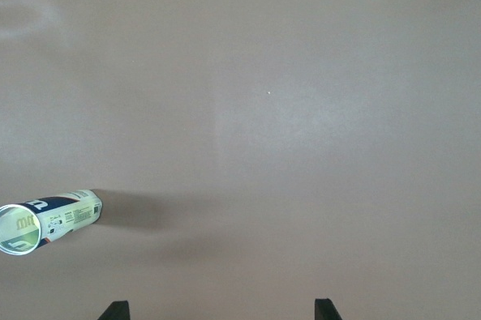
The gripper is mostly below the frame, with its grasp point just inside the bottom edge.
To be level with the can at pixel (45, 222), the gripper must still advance 29.9 centimetres.
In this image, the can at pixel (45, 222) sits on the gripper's left.
